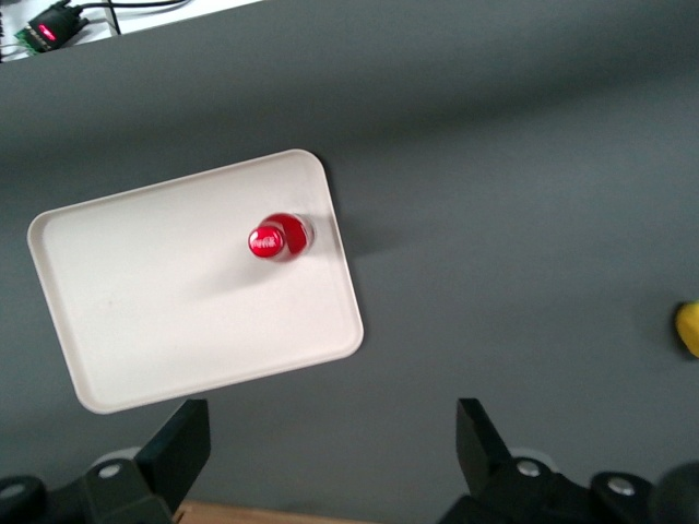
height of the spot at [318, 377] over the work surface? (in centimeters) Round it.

0 centimeters

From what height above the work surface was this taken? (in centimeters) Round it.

53 centimeters

